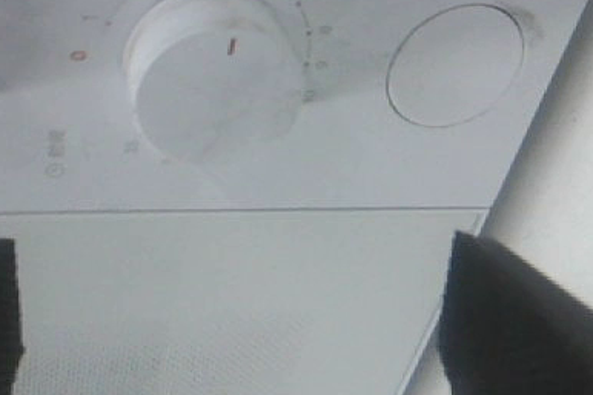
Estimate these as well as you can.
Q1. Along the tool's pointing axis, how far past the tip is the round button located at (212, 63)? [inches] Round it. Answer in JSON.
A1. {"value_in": 2}

